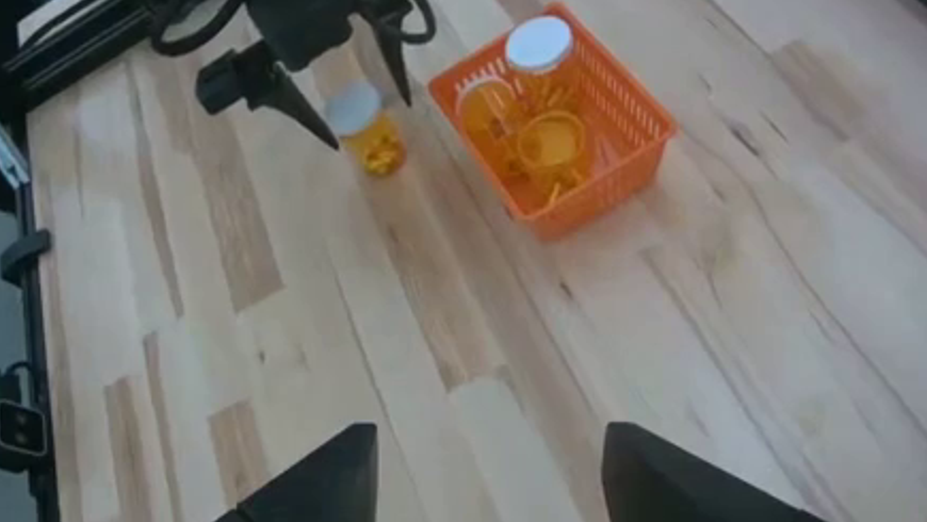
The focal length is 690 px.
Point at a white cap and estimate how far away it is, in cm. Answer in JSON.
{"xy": [540, 45], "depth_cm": 46.4}
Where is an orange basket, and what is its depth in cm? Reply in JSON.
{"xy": [629, 124], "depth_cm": 47.3}
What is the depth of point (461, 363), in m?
0.468
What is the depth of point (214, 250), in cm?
58.9
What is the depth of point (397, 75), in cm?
50.6
